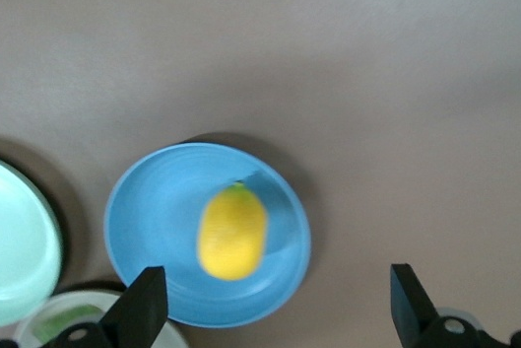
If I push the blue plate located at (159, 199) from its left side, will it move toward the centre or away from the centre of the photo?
toward the centre
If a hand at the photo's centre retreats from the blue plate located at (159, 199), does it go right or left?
right
